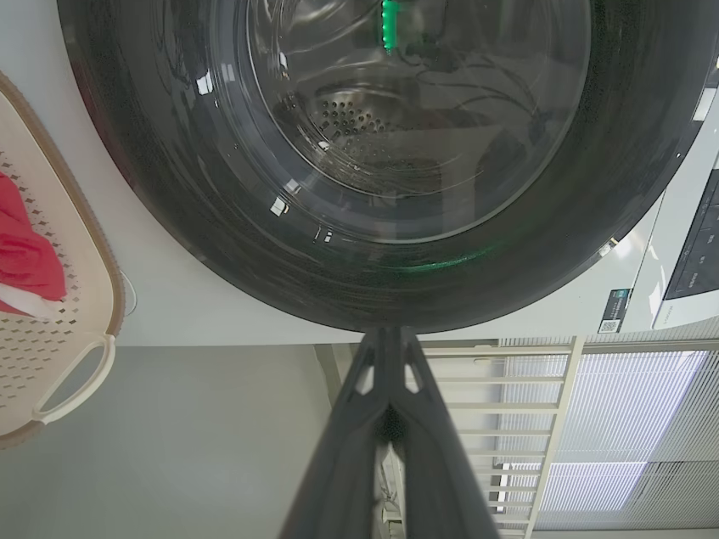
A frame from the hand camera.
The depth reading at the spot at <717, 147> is 330mm.
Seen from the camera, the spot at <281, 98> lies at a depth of 404mm.
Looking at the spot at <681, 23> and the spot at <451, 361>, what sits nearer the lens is the spot at <681, 23>.
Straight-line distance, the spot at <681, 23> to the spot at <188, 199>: 415mm.
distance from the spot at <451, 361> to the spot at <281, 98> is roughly 1509mm
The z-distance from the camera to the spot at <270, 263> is 441mm.
